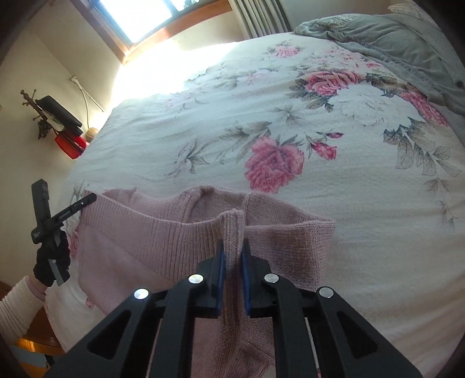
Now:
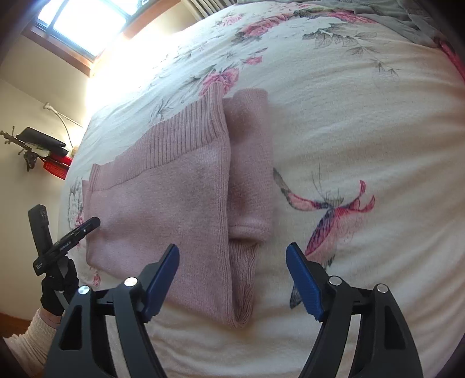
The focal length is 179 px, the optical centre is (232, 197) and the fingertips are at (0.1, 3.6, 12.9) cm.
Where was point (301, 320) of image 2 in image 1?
out of view
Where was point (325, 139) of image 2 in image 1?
[368, 299]
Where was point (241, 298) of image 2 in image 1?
out of view
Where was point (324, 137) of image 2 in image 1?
[368, 296]
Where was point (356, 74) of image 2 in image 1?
[423, 225]
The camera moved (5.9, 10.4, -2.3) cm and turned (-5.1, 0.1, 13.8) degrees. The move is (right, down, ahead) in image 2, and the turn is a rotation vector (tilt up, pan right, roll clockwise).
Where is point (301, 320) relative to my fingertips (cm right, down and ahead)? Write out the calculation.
In image 1: out of view, so can't triangulate
Depth ≈ 12.7 cm
Right of the camera ≈ 6.3 cm
Down from the camera ≈ 11.3 cm
Offset = (right, down, depth) − fingertips = (6.3, 11.3, 12.7) − (0.1, 3.6, 12.9) = (6.2, 7.7, -0.2) cm
Between the fingers? no
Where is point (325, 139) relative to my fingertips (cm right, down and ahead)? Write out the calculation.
In image 1: (368, 299)
Lens distortion: too large to triangulate
Depth ≈ 13.9 cm
Right of the camera ≈ 8.4 cm
Down from the camera ≈ -5.2 cm
Offset = (right, down, depth) − fingertips = (8.4, -5.2, 13.9) − (0.1, 3.6, 12.9) = (8.3, -8.8, 1.0) cm
Between the fingers? no
